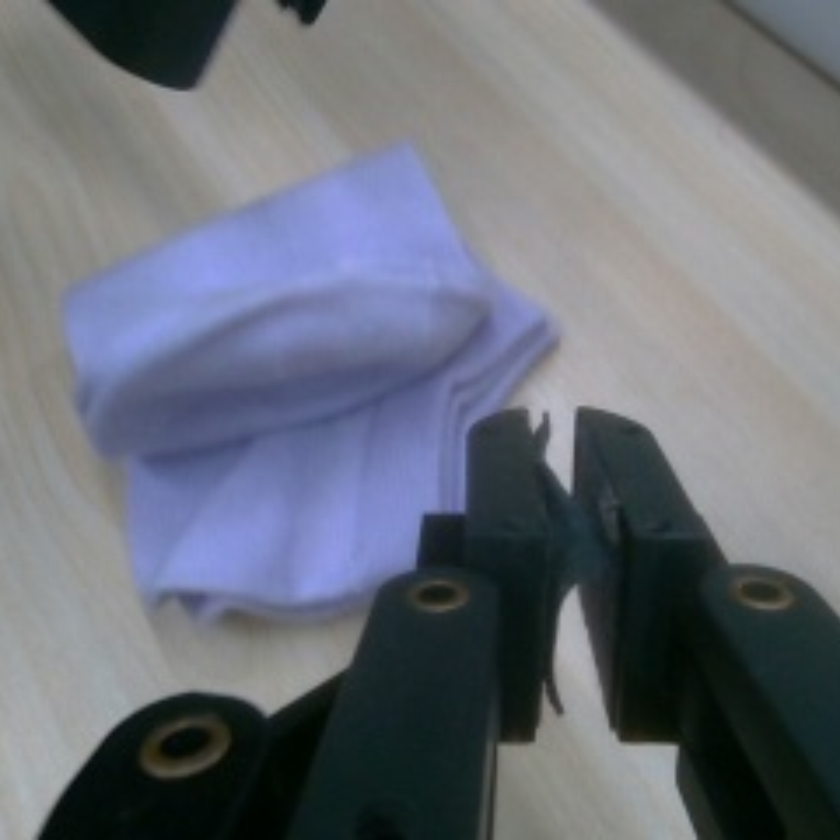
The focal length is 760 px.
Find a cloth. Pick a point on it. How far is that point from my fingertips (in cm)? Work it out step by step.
Where the fingertips would meet: pixel (541, 464), depth: about 11.2 cm
Cloth: pixel (299, 344), depth: about 14.5 cm
Forward = object depth - fingertip depth = 14.5 - 11.2 = 3.3 cm
Right of the fingertips: about -4.4 cm
Down from the fingertips: about -2.1 cm
Straight-line distance = sqrt(forward^2 + right^2 + down^2) = sqrt(3.3^2 + (-4.4)^2 + (-2.1)^2) = 5.9 cm
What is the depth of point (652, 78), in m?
0.209
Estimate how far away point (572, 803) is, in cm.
13.1
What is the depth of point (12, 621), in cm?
15.1
